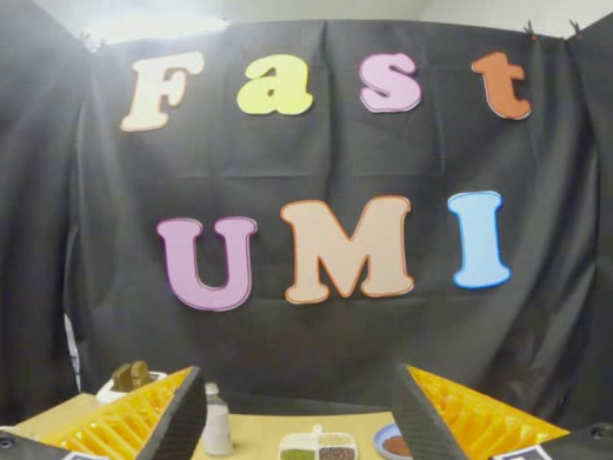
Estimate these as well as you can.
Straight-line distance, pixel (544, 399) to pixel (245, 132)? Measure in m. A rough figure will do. 1.28m
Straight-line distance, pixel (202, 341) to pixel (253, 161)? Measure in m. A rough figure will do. 0.61m
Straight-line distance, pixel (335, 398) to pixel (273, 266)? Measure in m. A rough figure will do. 0.46m
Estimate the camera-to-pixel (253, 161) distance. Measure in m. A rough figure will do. 1.09m
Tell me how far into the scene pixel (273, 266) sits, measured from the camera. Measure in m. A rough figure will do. 1.03m
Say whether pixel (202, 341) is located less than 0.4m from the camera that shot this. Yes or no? no
